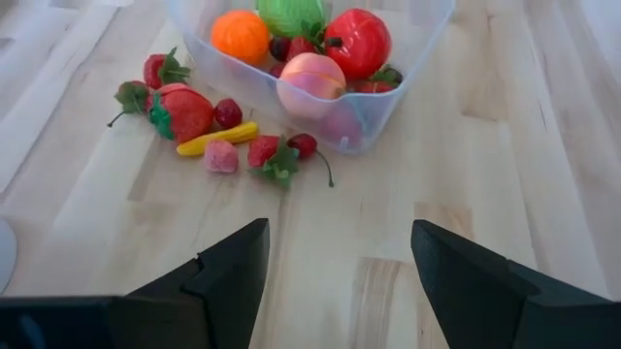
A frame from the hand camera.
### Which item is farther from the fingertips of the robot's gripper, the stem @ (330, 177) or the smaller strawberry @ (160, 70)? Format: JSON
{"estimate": "smaller strawberry"}

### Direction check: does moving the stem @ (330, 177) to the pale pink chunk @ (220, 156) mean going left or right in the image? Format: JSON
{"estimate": "left"}

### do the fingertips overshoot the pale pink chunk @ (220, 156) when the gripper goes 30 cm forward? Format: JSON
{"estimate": true}

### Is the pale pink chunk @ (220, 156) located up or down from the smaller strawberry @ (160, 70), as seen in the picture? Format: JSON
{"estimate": "down"}

